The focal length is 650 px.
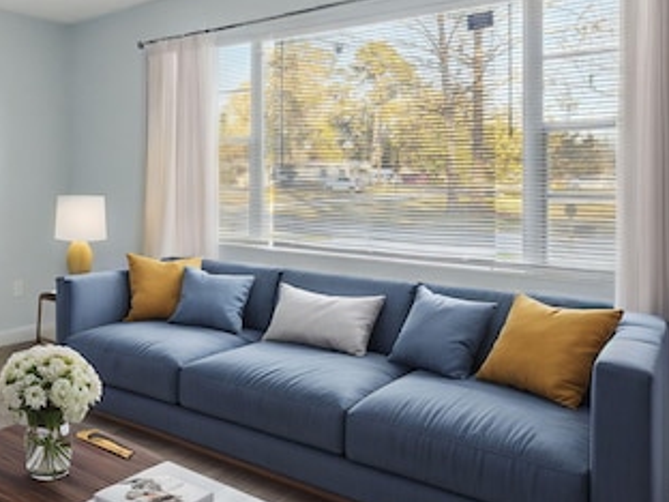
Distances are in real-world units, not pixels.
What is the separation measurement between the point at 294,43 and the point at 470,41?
3.62 feet

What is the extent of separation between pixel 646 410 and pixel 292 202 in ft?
7.97

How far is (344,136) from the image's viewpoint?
386cm

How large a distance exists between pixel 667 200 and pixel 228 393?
6.54 feet

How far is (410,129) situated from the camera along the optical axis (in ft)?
11.9

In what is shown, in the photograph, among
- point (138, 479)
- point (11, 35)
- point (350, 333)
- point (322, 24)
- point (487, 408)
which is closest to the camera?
point (138, 479)

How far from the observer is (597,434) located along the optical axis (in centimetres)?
215

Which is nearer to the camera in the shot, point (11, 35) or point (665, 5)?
point (665, 5)

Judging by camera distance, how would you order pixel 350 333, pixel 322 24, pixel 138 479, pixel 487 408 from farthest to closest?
pixel 322 24
pixel 350 333
pixel 487 408
pixel 138 479

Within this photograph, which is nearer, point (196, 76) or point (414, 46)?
point (414, 46)

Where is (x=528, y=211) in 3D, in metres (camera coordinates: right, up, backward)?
(0.90, 0.21, -3.37)

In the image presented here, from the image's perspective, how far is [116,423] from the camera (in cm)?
330

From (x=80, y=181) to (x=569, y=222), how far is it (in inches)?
144

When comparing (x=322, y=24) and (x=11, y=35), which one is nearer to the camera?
(x=322, y=24)

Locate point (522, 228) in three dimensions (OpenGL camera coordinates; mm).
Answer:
(873, 124, -3386)

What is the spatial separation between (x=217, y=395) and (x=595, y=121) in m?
2.11

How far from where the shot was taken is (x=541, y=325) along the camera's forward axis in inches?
109

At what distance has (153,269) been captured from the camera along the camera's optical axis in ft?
12.3

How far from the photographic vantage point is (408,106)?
143 inches

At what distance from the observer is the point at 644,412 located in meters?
2.09

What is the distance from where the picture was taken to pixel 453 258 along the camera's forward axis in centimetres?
356

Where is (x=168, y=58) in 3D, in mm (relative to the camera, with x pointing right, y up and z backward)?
(-1174, 1362, -4349)

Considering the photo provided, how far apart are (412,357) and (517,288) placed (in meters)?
0.73
